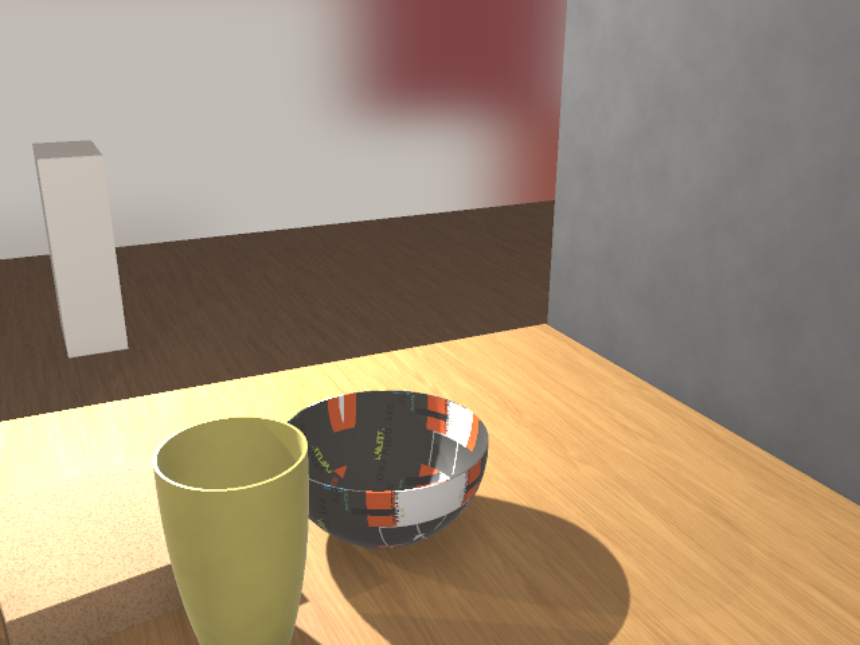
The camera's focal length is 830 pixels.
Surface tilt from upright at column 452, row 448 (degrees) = 25
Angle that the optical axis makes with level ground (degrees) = 21
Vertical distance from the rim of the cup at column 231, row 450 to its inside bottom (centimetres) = 14
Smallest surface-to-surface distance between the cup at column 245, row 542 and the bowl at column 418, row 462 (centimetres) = 3
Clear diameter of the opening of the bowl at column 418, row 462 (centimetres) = 16
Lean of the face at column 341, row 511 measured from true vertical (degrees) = 9
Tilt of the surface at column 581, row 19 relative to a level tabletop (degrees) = 90
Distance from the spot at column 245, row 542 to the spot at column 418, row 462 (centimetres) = 26
